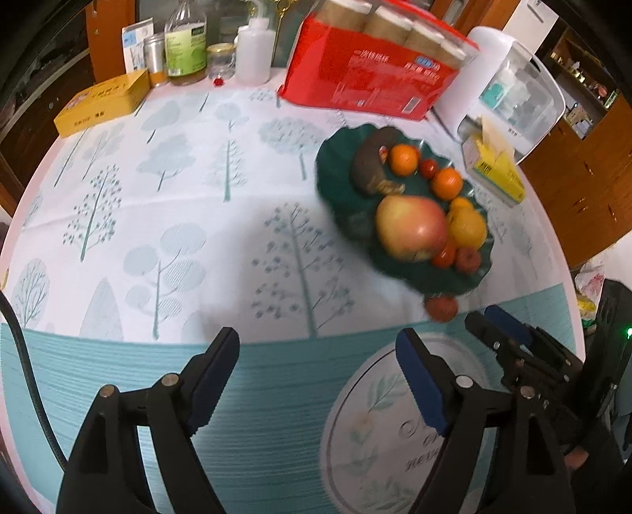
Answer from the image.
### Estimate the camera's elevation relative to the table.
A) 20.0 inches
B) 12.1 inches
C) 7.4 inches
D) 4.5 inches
C

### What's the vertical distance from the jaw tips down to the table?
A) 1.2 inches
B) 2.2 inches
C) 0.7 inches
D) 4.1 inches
B

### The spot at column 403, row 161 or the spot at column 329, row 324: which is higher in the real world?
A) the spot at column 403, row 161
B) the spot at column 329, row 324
A

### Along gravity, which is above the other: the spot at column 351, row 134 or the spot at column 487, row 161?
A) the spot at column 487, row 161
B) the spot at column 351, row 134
A

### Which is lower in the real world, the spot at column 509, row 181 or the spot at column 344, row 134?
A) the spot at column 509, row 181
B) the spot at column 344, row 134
B

